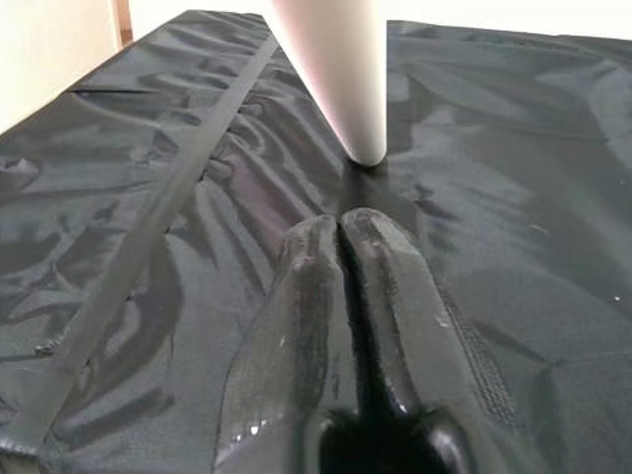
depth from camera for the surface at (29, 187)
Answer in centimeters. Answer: 23.6 cm.
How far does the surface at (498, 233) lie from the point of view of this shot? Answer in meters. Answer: 0.195 m.
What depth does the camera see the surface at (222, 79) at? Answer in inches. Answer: 13.1 in.
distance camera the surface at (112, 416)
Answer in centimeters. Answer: 15.6 cm.
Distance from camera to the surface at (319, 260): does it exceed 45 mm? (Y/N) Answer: Y.
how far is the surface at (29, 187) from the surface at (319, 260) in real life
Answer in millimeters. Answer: 207 mm.
